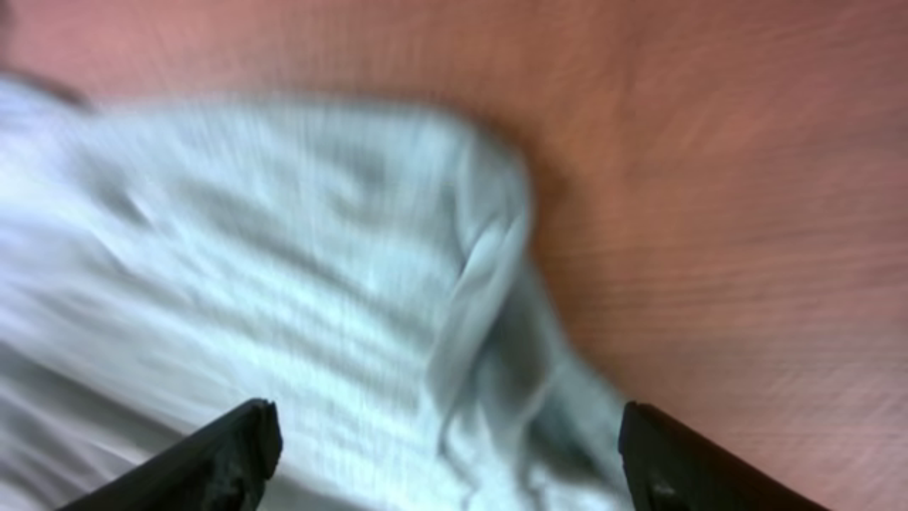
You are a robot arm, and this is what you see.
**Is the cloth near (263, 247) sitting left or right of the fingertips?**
left

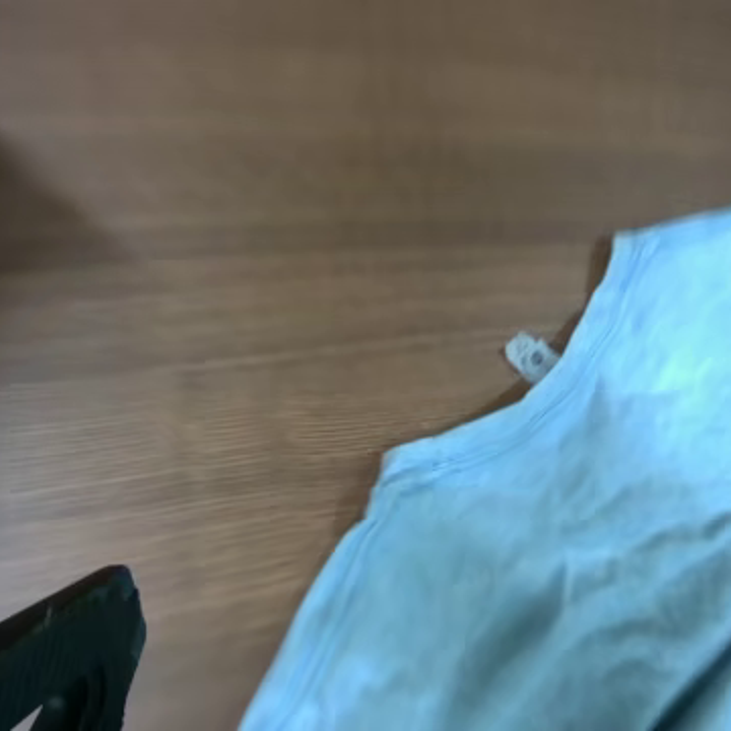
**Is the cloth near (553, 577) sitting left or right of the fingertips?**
right

